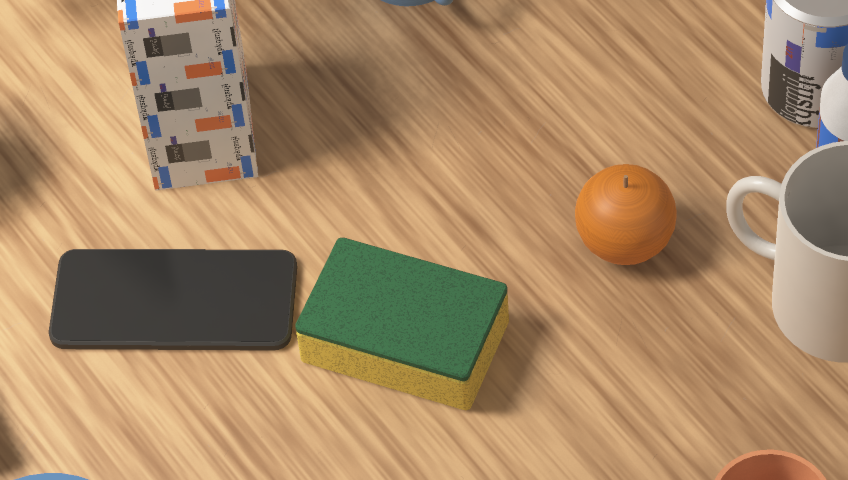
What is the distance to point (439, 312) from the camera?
176.4 cm

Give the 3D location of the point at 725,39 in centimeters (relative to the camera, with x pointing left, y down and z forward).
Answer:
(-20.0, -13.3, 192.8)

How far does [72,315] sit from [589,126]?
358 mm

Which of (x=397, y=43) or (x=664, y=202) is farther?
(x=397, y=43)

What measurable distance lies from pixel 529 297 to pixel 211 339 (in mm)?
200

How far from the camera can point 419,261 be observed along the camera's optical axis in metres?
1.787

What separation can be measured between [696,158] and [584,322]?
0.481 ft

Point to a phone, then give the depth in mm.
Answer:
(174, 299), 1818 mm

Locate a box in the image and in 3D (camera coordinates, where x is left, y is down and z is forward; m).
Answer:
(190, 89), at (0.145, -0.093, 1.801)

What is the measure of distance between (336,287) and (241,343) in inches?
2.80

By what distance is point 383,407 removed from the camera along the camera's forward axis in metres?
1.773

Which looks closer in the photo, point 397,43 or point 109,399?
point 109,399

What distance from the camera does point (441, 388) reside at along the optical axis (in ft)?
5.759

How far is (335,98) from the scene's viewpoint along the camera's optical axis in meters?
1.917

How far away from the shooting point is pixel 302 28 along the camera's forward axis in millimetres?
1954

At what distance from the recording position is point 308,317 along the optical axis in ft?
5.797

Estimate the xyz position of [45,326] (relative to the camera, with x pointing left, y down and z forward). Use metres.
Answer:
(0.238, 0.054, 1.822)

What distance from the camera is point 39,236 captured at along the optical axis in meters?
1.863
